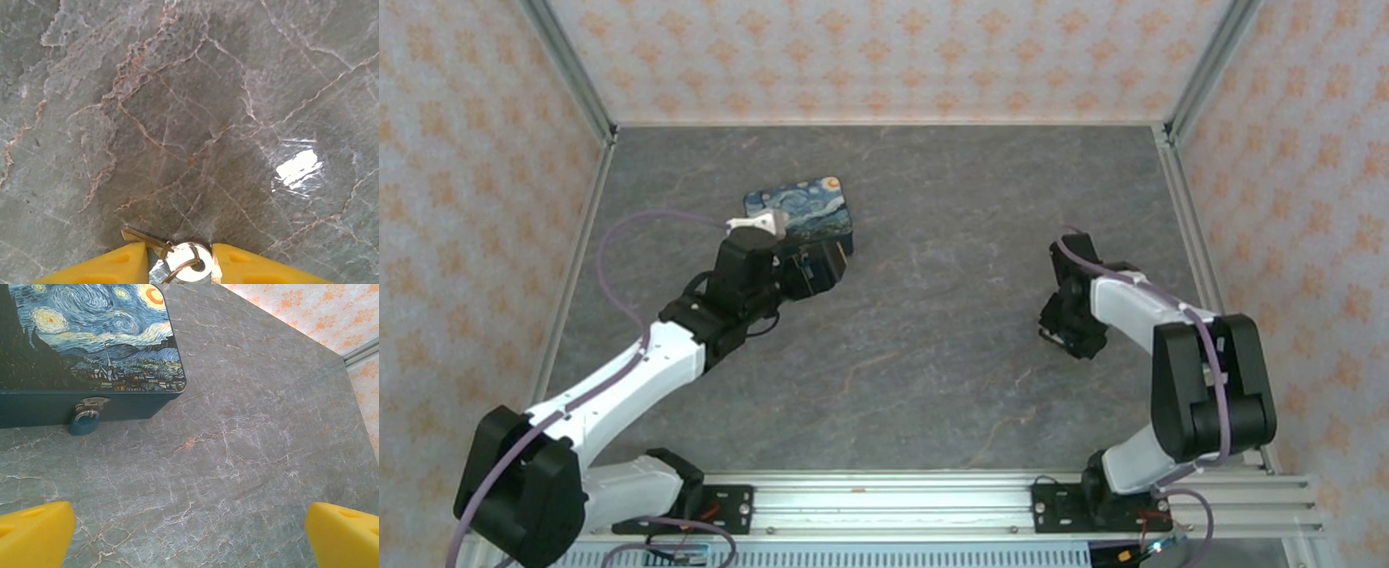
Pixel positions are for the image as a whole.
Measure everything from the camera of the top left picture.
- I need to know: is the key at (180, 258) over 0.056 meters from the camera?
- yes
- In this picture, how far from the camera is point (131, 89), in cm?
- Depth: 7.8 centimeters.
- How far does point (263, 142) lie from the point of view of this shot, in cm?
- 8.2 centimeters or so.
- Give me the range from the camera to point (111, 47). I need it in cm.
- 7.5 centimeters, roughly.
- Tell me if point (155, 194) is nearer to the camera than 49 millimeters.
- no
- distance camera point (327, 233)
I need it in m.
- 0.090 meters or so.
